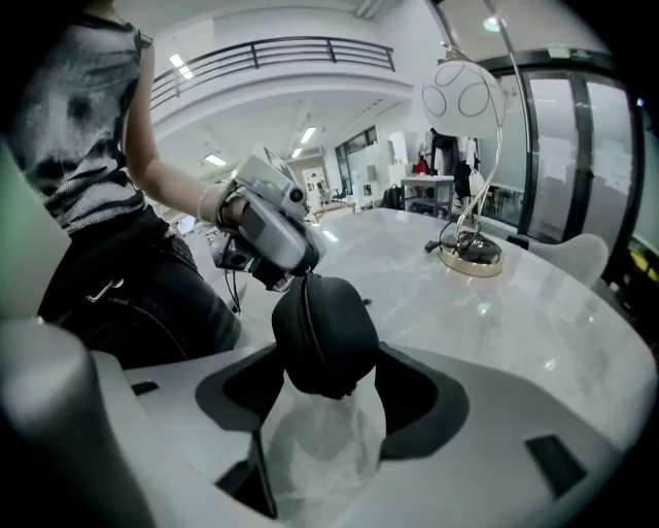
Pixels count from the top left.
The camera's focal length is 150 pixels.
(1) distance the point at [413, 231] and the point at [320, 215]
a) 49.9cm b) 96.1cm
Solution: b
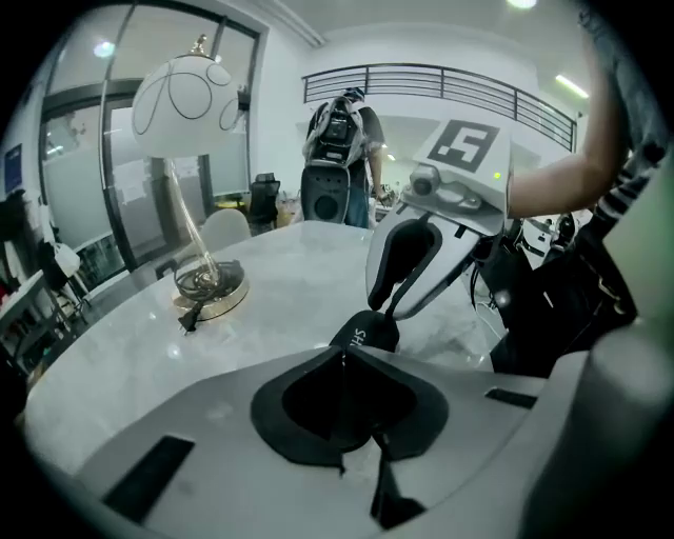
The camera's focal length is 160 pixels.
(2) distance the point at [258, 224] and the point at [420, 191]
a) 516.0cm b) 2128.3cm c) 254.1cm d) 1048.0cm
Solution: c
